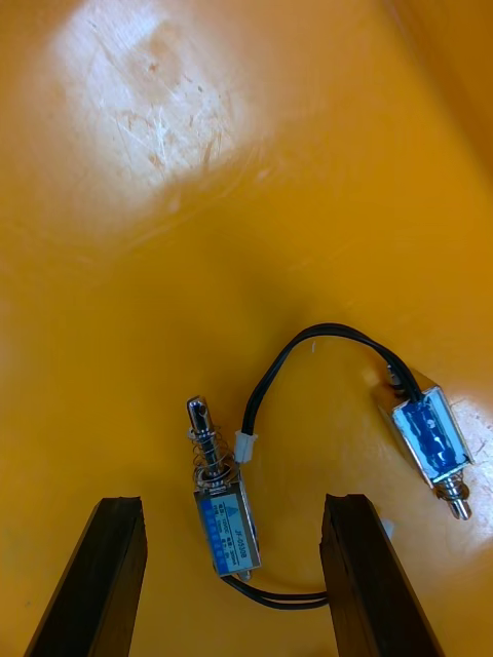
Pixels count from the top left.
Along the camera's viewing axis, the spot at [412, 127] is 11 cm out.
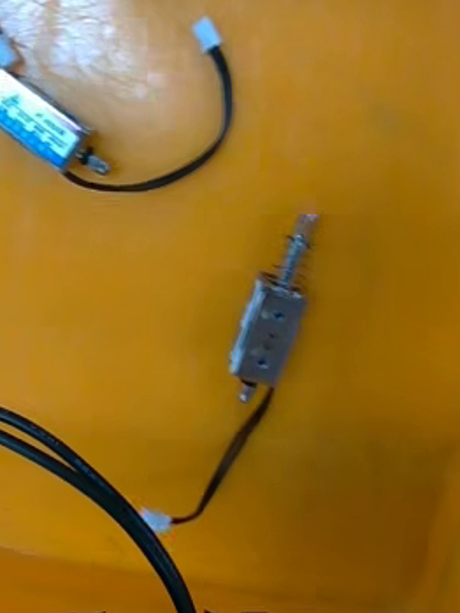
Along the camera's viewing axis, the spot at [109, 376] is 22 cm out.
